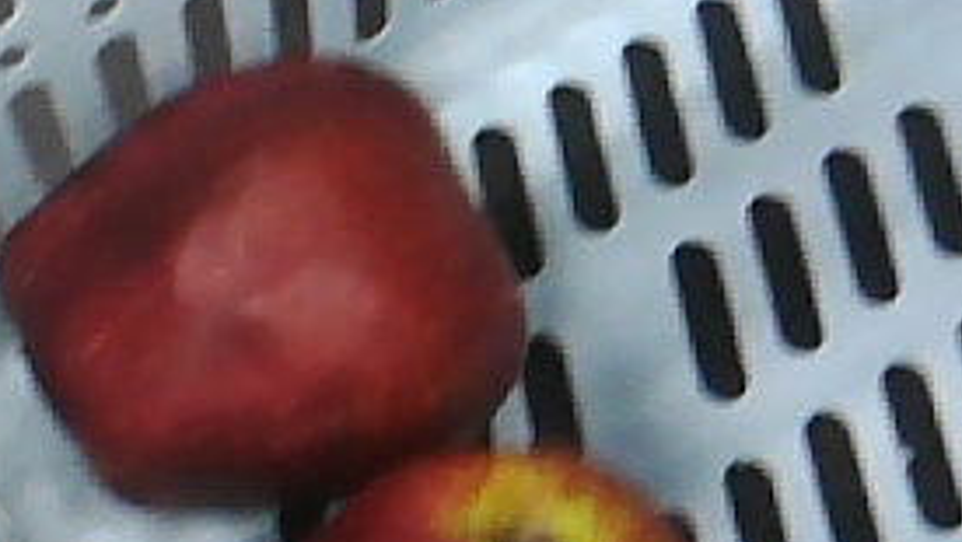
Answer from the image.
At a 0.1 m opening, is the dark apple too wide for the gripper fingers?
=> No.
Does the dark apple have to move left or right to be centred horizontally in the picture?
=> Right.
